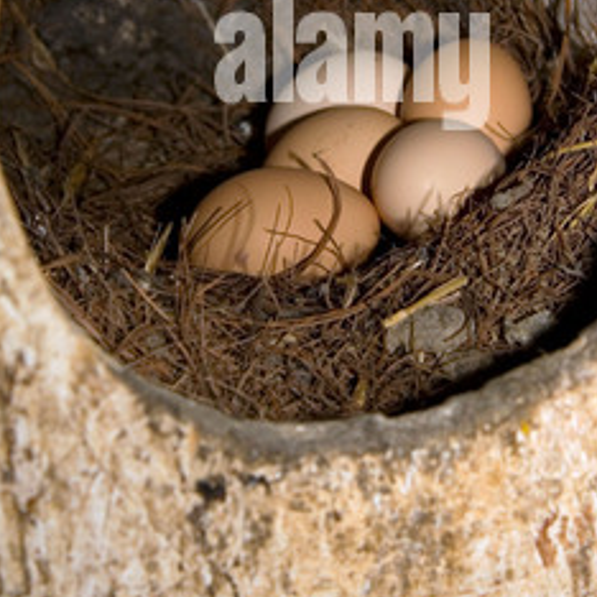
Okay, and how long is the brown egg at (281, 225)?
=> 2.2 in
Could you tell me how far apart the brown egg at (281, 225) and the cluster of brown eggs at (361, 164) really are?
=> 1.7 in
